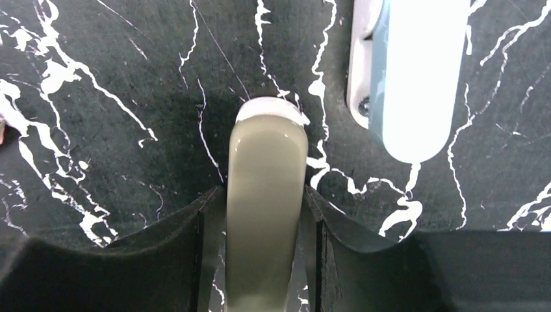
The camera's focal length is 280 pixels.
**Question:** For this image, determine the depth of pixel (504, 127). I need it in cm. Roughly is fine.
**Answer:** about 13 cm

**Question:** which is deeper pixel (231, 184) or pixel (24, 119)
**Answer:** pixel (24, 119)

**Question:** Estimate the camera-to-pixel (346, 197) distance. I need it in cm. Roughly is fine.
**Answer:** about 15 cm

